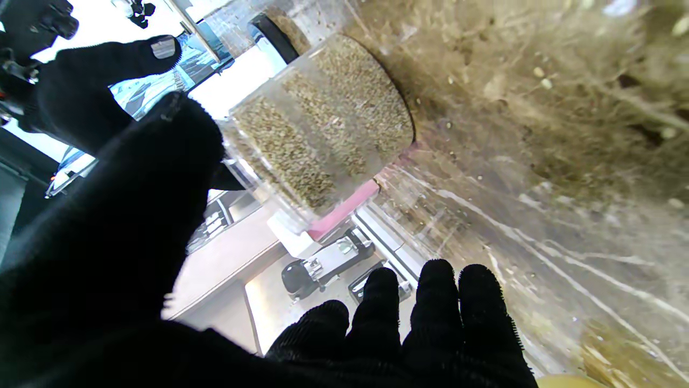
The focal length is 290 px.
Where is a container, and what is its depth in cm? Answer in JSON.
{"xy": [319, 128], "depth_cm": 13.9}
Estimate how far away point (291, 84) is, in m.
0.14
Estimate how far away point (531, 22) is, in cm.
7.4
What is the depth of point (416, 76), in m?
0.13
